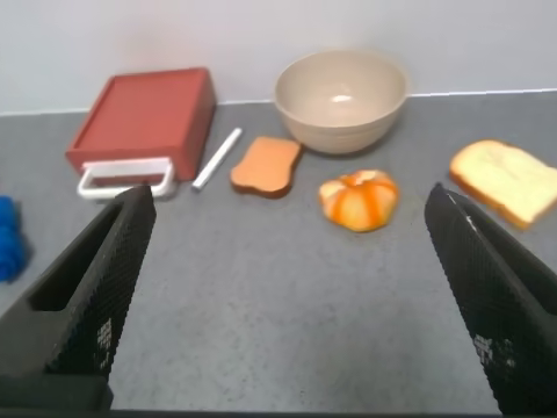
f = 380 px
**What's the spatial distance between the surface at (407, 319) and the surface at (130, 34) (cm)? A rough figure will do. Write numbers in words.**
Sixty-three centimetres.

**Please report the distance between the lens and the surface at (40, 373). I need it in cm. A rough figure will do. Write numbers in words.**
Six centimetres.

**depth of the surface at (479, 304)
I need it in cm. A rough figure will do. Write numbers in words.**
Ten centimetres.

**Distance of the surface at (480, 251) from the lens (cm)? A rough figure will do. Write numbers in words.**
Ten centimetres.

**How far is the surface at (364, 132) from where the picture was taken (cm)? A rough figure will do. Write numbers in words.**
Fifty-three centimetres.

